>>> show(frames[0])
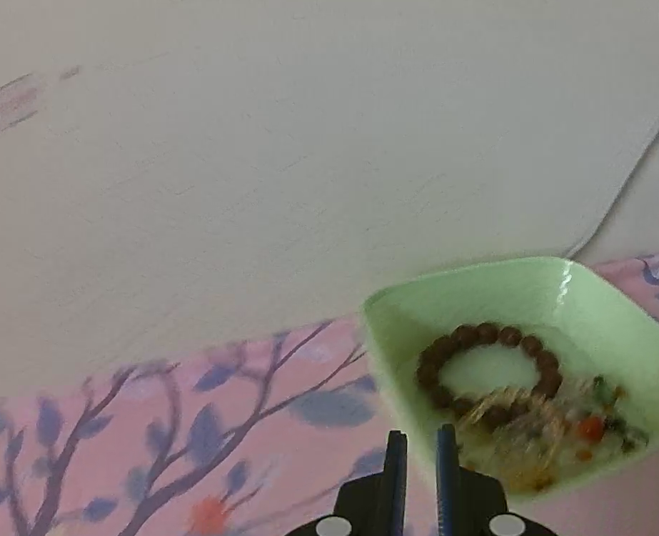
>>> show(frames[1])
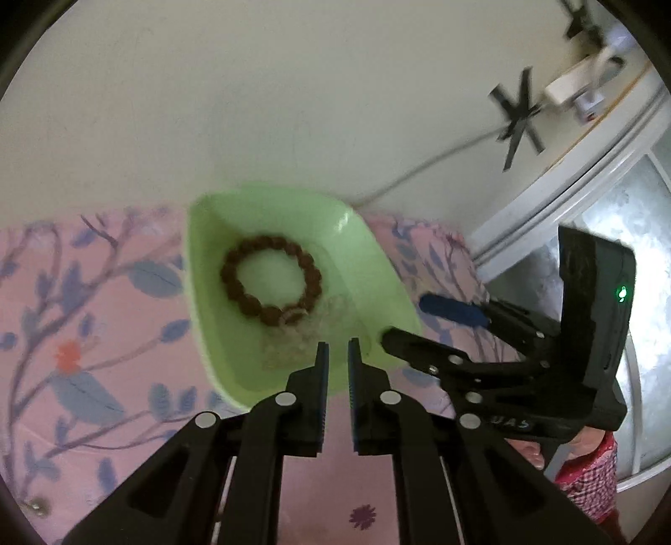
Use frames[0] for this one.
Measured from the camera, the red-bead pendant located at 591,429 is 20.2 cm away.
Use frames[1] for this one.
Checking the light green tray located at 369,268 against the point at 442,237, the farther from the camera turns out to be the point at 442,237.
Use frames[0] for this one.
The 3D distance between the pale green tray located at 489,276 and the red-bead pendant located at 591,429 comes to 12.9 cm.
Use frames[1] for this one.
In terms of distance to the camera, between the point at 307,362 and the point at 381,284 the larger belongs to the point at 381,284.
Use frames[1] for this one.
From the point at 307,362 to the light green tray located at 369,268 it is 10.9 cm.
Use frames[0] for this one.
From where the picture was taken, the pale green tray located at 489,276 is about 29.4 cm away.
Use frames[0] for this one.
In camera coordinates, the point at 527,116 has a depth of 25.2 cm.
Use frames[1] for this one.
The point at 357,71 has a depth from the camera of 14.0 cm.
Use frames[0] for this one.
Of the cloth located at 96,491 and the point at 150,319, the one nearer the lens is the cloth located at 96,491.
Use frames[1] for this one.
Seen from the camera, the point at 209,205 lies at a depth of 18.1 cm.
